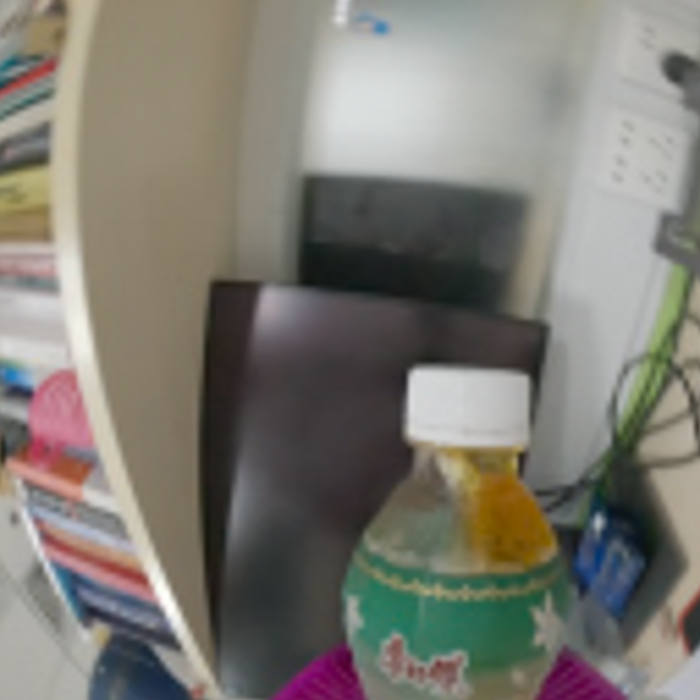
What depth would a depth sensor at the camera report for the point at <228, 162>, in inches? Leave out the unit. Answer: 17.1
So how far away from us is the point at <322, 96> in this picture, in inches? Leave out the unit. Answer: 16.9
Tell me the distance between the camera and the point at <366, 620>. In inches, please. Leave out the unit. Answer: 3.6
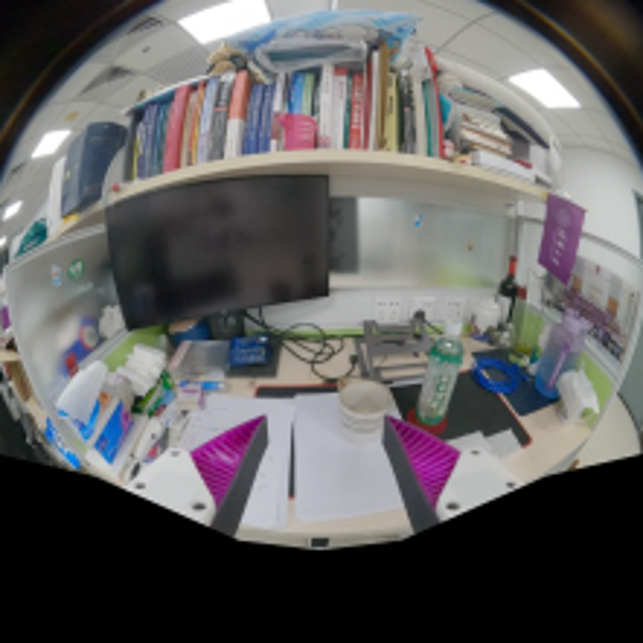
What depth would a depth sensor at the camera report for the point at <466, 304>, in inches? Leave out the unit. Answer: 28.9
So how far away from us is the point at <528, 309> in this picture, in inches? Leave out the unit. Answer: 22.1
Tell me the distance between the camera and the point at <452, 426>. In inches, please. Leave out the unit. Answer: 17.0
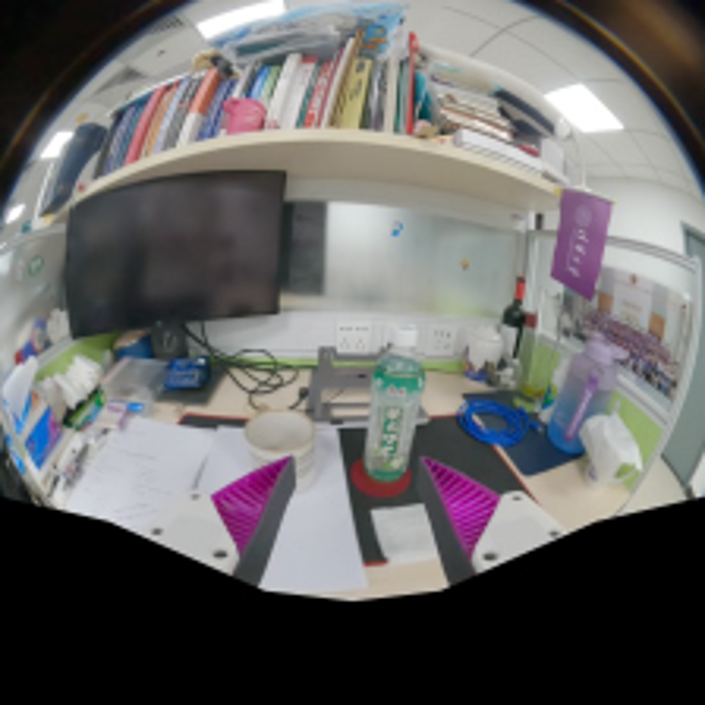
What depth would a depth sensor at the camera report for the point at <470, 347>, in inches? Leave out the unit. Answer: 24.7
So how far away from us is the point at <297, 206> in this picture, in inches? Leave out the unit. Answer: 22.5
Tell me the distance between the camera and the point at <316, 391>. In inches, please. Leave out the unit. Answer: 20.8
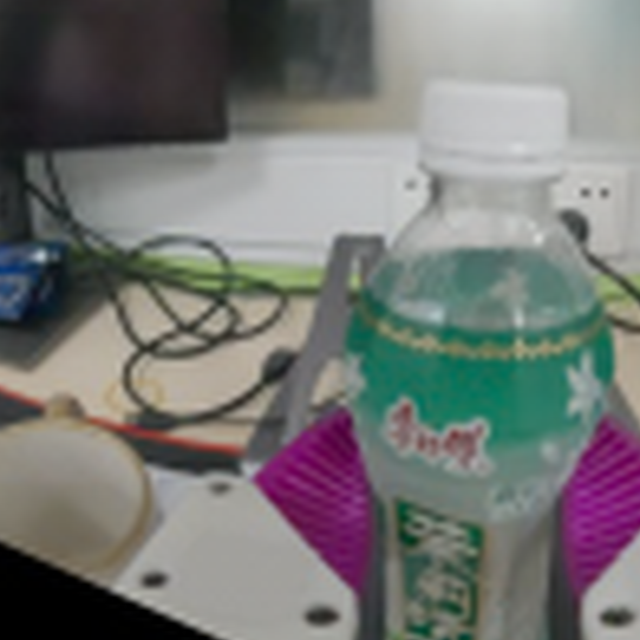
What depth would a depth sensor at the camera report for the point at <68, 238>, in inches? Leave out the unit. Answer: 21.9
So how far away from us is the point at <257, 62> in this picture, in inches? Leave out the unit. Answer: 18.7
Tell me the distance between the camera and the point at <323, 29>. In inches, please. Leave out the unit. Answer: 17.6
